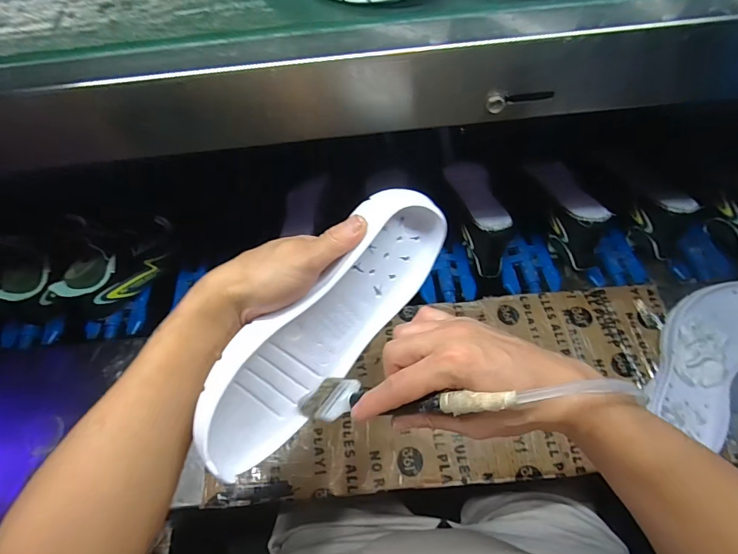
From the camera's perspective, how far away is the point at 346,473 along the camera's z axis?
20.35 inches

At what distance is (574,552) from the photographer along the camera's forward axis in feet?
1.71

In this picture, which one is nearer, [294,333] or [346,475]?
[294,333]

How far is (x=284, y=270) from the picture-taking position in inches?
11.64

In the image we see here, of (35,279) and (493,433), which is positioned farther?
(35,279)

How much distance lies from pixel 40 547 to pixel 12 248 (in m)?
0.63

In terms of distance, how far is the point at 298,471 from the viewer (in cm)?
52.1

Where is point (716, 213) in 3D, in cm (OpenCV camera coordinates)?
(62.5, -11.4, 73.1)

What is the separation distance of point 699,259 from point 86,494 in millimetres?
914

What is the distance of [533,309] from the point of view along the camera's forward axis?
2.035 ft

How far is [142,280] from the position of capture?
69.3 centimetres

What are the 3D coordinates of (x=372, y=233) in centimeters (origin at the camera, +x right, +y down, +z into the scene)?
(0.3, -3.6, 33.2)

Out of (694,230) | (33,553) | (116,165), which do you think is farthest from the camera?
(694,230)

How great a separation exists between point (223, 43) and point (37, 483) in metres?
0.35

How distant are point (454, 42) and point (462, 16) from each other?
3.4cm

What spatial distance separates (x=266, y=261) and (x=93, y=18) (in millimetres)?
304

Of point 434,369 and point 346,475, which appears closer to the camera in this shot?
point 434,369

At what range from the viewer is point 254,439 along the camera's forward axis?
322 mm

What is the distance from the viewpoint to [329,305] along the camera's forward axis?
0.34m

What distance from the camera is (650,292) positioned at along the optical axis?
637 mm

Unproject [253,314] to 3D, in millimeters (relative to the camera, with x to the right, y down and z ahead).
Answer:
(-89, 29, 313)

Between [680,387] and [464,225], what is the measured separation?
370 millimetres

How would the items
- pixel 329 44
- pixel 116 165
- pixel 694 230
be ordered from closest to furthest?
pixel 329 44 < pixel 116 165 < pixel 694 230
